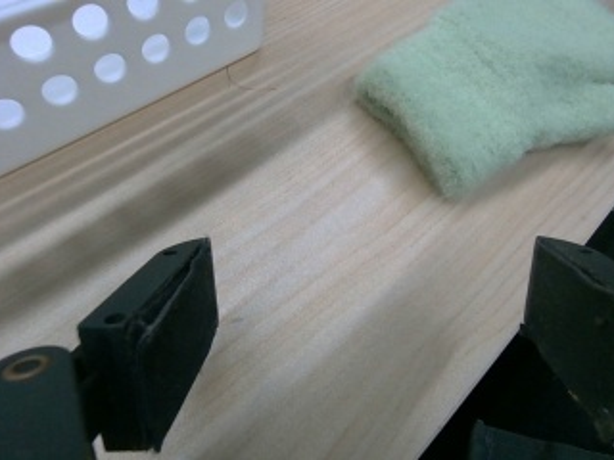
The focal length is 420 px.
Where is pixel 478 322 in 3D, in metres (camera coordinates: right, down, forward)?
(0.050, 0.027, 0.118)

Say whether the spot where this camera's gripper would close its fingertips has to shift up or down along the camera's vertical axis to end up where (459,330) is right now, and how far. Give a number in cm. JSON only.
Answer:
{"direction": "down", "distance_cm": 2.3}

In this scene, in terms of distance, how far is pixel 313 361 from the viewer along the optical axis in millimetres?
110

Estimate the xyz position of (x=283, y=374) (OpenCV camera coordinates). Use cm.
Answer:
(-0.6, 3.7, 10.8)

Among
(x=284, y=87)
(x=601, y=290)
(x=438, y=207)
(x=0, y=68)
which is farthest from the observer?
(x=284, y=87)

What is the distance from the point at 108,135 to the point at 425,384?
124 millimetres

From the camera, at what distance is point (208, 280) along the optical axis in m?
0.086

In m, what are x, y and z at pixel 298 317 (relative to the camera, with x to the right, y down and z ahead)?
(-0.002, 0.024, 0.115)

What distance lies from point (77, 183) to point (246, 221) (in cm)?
5.2

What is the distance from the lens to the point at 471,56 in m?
0.140

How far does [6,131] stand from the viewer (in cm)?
11.8

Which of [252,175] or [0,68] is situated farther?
[252,175]

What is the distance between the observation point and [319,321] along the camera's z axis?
0.378ft

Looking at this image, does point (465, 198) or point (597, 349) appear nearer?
point (597, 349)

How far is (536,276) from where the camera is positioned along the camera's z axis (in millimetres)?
85

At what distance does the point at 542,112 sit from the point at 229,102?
0.109 m

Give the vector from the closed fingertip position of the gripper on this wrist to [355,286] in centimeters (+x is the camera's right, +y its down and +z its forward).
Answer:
(-0.5, 1.0, 0.9)

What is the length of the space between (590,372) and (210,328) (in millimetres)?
72

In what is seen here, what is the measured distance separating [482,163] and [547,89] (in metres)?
0.039

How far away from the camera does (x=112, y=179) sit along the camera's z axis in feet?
0.432

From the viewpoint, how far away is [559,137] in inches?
5.52

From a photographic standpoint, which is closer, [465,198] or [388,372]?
[388,372]

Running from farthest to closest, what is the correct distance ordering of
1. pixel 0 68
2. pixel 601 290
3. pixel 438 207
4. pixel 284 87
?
pixel 284 87 → pixel 438 207 → pixel 0 68 → pixel 601 290

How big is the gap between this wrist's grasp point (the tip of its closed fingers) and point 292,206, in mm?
34

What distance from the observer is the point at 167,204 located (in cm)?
12.9

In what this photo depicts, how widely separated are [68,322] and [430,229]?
0.348 ft

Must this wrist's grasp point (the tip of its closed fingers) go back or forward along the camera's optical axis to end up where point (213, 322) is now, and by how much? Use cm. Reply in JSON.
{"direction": "back", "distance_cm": 2.2}
